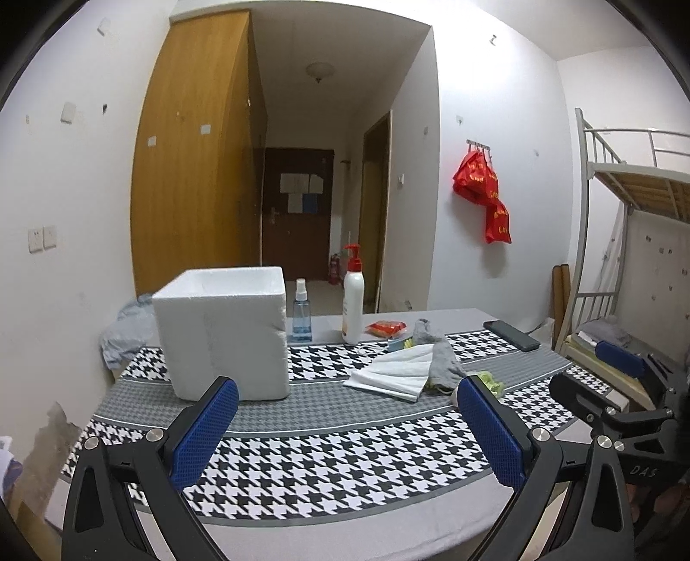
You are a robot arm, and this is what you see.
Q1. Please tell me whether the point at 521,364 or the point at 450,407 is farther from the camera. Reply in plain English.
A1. the point at 521,364

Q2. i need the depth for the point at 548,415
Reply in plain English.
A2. 30.1cm.

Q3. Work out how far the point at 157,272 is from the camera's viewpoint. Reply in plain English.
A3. 129.8cm.

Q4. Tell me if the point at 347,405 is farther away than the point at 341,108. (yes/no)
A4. no

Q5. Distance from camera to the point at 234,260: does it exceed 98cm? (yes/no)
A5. yes

